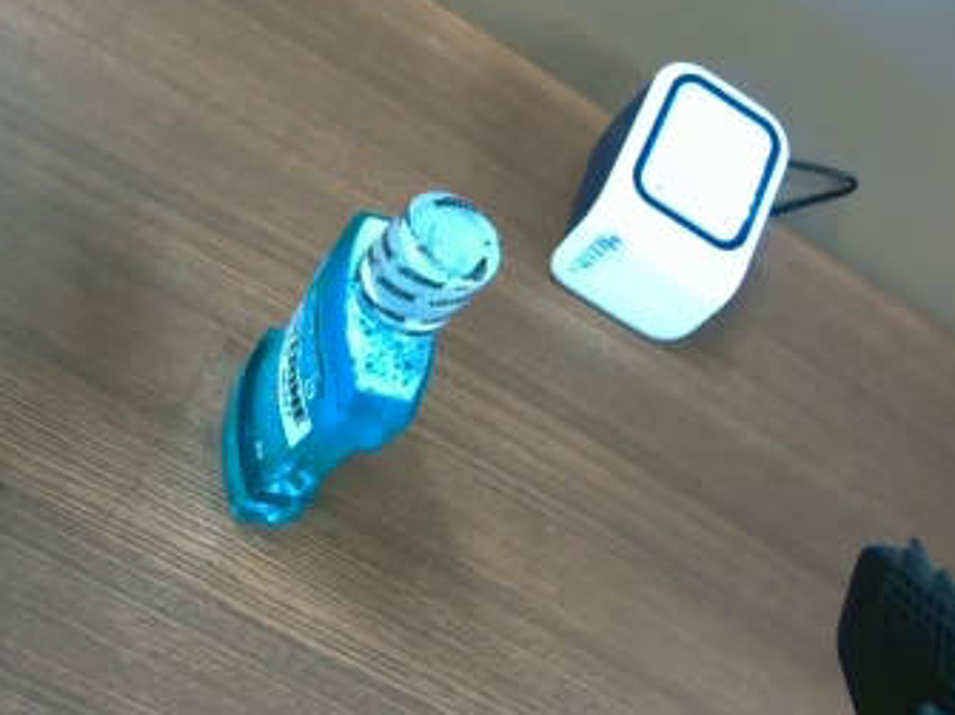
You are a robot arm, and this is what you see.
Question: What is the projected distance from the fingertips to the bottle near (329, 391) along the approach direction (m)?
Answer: 0.173 meters along the approach axis.

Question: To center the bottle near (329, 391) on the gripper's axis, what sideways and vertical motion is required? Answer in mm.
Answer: The gripper should go 16 millimeters to the left and 87 millimeters down.

